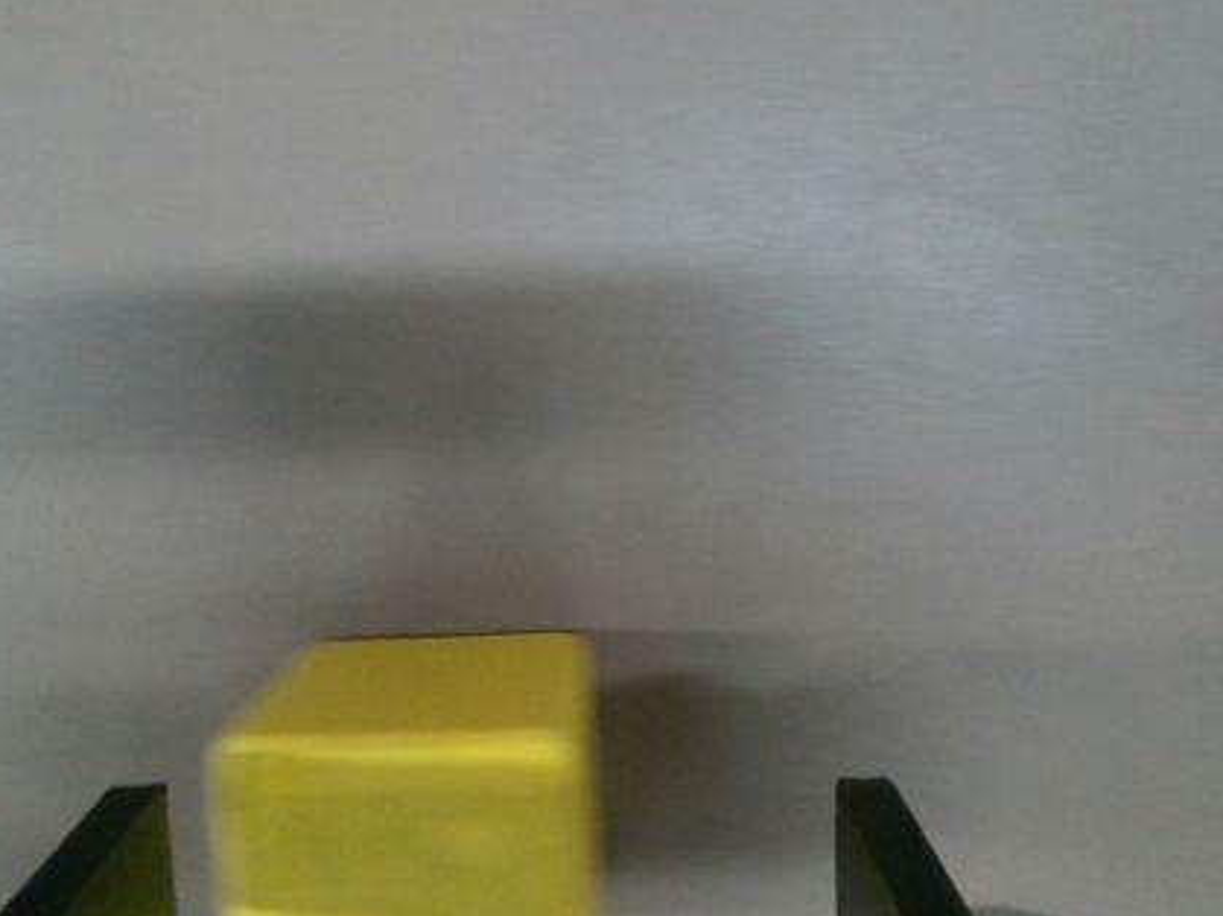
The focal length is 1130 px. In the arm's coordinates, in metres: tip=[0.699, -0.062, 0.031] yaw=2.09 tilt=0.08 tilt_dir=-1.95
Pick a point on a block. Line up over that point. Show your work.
Block: pixel (413, 853)
Where the gripper would land: (505, 803)
Gap right in the image ≈ -0.012 m
Gap up in the image ≈ -0.002 m
Image right, in the arm's axes = (cos(yaw), sin(yaw)) = (cos(2.09), sin(2.09)) = (-0.496, 0.868)
Image up, in the arm's axes = (-sin(yaw), cos(yaw)) = (-0.868, -0.496)
Move = gap right * image right + gap up * image up = -0.012 * (-0.496, 0.868) + (-0.002) * (-0.868, -0.496) = (0.008, -0.009) m
Target = tip + move = (0.699, -0.062) + (0.008, -0.009) = (0.707, -0.071) m
Distance to move = sqrt(0.008^2 + (-0.009)^2) = 0.012 m
Already lined up (within 0.02 m)? 0.012 < 0.02, so yes
